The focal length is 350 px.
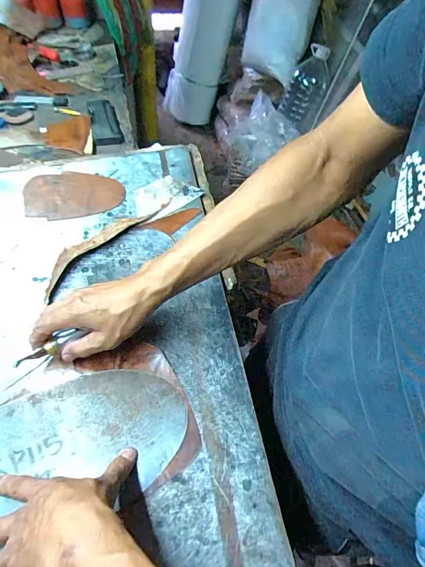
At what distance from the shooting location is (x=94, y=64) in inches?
35.81

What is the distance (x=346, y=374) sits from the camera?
0.279m

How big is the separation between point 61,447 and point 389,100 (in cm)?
43.3

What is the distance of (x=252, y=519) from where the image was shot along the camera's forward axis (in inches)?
13.43

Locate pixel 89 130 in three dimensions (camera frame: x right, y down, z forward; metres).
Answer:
(-0.241, -0.300, 0.695)

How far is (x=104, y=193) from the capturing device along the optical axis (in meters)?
0.575

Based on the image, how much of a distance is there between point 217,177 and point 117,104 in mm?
1140

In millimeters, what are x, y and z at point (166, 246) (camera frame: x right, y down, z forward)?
(-68, -55, 526)

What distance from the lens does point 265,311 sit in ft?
4.486

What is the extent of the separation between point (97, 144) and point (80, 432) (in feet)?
1.747

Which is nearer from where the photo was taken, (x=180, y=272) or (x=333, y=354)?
(x=333, y=354)

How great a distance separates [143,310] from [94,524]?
197mm

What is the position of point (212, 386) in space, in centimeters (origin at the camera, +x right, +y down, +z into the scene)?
(0.0, 12.0, 41.3)

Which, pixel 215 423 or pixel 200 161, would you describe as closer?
pixel 215 423

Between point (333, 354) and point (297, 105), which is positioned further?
point (297, 105)

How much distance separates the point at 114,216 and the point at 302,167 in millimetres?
321

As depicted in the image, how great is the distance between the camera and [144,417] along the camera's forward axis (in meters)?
0.391

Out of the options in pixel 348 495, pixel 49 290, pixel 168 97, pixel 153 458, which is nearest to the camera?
pixel 348 495

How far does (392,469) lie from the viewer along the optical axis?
240 mm

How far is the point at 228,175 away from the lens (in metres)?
1.827

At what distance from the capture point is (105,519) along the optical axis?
0.232 metres

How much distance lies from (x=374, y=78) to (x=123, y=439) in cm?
40.2

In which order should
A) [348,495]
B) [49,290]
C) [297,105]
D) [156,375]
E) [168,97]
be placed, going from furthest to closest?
[168,97]
[297,105]
[49,290]
[156,375]
[348,495]
